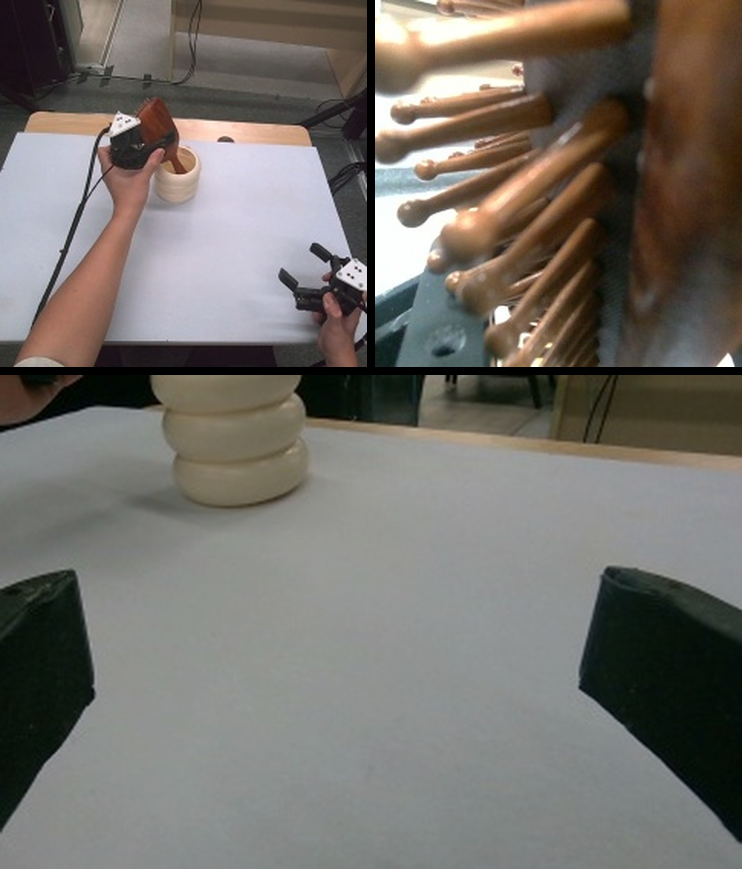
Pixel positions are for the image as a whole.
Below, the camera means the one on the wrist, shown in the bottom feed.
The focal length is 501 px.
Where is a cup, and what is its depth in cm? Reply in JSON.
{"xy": [233, 424], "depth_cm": 32.2}
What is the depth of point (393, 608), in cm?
23.9
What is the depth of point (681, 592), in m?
0.075
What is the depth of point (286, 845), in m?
0.145
